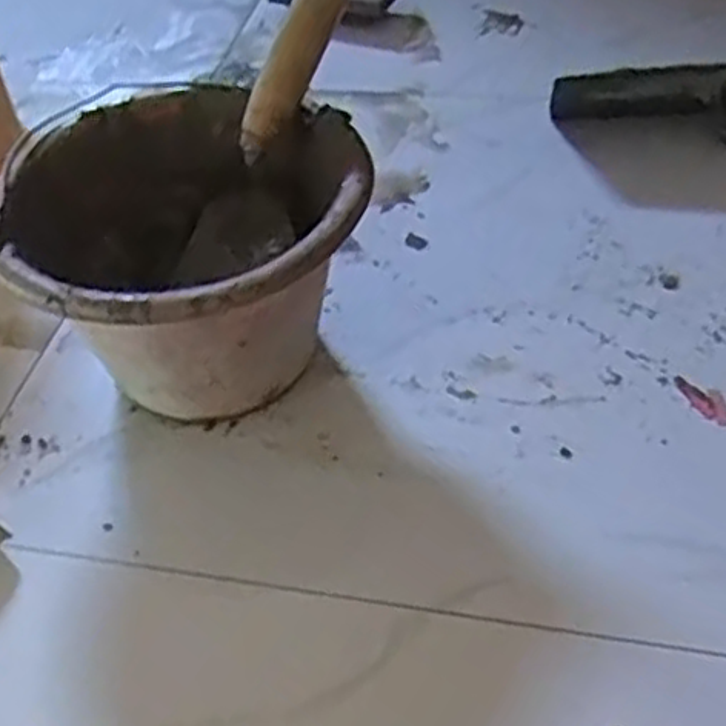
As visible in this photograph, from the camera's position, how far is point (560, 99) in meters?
0.901

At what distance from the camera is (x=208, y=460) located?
676mm

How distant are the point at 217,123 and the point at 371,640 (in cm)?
41.7

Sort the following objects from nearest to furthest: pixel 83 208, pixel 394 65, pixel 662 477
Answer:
pixel 662 477 → pixel 83 208 → pixel 394 65

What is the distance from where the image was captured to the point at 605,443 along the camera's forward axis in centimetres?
66.4

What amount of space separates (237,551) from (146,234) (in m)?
0.268

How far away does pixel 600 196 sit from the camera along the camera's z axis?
860 millimetres

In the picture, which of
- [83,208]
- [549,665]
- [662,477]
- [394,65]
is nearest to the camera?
[549,665]

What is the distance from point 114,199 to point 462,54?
507mm

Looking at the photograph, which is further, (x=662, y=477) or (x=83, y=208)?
(x=83, y=208)

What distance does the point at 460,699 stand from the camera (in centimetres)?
54.0

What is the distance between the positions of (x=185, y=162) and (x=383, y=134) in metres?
0.269

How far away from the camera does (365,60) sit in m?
1.078

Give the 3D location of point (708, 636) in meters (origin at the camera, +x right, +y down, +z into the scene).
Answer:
(0.200, 0.158, 0.560)

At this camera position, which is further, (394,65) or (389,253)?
(394,65)

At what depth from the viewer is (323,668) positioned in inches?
22.11

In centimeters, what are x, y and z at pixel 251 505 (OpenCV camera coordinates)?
(-7.5, 9.6, 64.3)

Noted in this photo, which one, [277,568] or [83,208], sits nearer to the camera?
[277,568]

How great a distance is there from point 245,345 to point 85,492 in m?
0.156

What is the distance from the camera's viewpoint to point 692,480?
2.089 feet

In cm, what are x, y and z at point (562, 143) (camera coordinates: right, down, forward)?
(19.2, -21.1, 93.1)

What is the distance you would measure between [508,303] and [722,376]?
16.9 cm

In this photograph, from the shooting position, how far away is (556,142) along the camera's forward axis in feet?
3.065
